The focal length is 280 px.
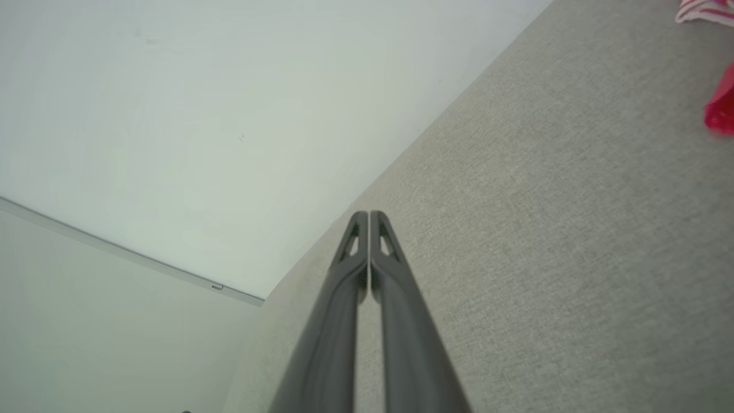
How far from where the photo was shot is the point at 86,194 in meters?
0.82

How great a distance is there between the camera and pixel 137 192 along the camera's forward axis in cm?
79.9

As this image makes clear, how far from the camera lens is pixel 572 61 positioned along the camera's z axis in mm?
240

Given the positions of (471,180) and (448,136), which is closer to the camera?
(471,180)

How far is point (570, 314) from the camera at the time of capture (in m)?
0.15

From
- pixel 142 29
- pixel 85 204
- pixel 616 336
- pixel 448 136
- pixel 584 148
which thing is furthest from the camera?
pixel 85 204

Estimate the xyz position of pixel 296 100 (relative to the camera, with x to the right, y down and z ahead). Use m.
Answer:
(-0.151, -0.220, 0.607)

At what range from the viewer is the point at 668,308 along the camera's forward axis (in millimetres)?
121

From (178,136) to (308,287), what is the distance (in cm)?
51.0

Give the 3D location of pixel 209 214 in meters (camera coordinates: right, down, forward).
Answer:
(-0.468, 0.039, 0.833)

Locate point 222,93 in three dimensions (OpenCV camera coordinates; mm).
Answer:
(-314, -237, 608)

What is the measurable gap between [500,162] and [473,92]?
0.17 metres

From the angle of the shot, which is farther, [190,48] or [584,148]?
[190,48]

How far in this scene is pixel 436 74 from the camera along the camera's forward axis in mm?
558

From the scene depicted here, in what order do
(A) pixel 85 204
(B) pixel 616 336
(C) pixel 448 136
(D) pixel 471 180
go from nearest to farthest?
(B) pixel 616 336 → (D) pixel 471 180 → (C) pixel 448 136 → (A) pixel 85 204

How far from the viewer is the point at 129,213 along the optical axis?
0.85 m

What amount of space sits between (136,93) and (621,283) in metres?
0.86

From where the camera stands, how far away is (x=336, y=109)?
61.4 cm

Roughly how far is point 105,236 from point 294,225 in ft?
2.26

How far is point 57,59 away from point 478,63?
908 mm

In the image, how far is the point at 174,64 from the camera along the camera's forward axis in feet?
1.89

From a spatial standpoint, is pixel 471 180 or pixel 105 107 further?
pixel 105 107

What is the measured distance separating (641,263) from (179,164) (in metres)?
0.88
